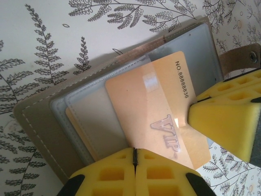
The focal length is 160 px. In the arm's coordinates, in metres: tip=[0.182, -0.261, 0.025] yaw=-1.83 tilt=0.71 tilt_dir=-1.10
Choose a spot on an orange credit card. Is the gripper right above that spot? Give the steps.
Orange credit card: pixel (142, 102)
Where the gripper would land: (124, 150)
Offset right in the image ≈ 0.004 m
Offset up in the image ≈ 0.032 m
Image right, in the arm's axes = (cos(yaw), sin(yaw)) = (cos(-1.83), sin(-1.83)) = (-0.256, -0.967)
Image up, in the arm's axes = (-sin(yaw), cos(yaw)) = (0.967, -0.256)
Move = offset right × image right + offset up × image up = 0.004 × (-0.256, -0.967) + 0.032 × (0.967, -0.256) = (0.030, -0.012) m
Target = tip + move = (0.182, -0.261) + (0.030, -0.012) = (0.212, -0.273) m
Distance to move = √(0.030² + (-0.012)²) = 0.032 m
Lined up (within 0.02 m)? 0.032 ≥ 0.02, so no
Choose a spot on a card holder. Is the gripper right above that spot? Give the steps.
Card holder: pixel (36, 122)
Where the gripper would land: (124, 150)
Offset right in the image ≈ -0.050 m
Offset up in the image ≈ 0.023 m
Image right, in the arm's axes = (cos(yaw), sin(yaw)) = (cos(-1.83), sin(-1.83)) = (-0.256, -0.967)
Image up, in the arm's axes = (-sin(yaw), cos(yaw)) = (0.967, -0.256)
Move = offset right × image right + offset up × image up = -0.050 × (-0.256, -0.967) + 0.023 × (0.967, -0.256) = (0.035, 0.042) m
Target = tip + move = (0.182, -0.261) + (0.035, 0.042) = (0.217, -0.219) m
Distance to move = √(0.035² + 0.042²) = 0.055 m
Lined up (within 0.02 m)? 0.055 ≥ 0.02, so no
